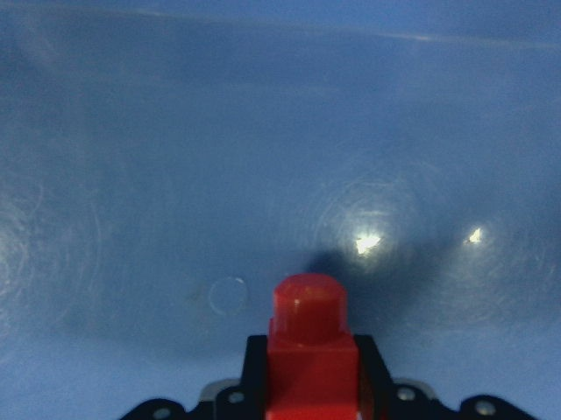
The spot at (162, 316) closer than 79 millimeters to the lens?
A) No
B) Yes
A
The spot at (63, 212) closer than 400 millimeters to the lens?
A) No
B) Yes
B
The spot at (339, 306) closer than 310 millimeters to the lens?
A) No
B) Yes
B
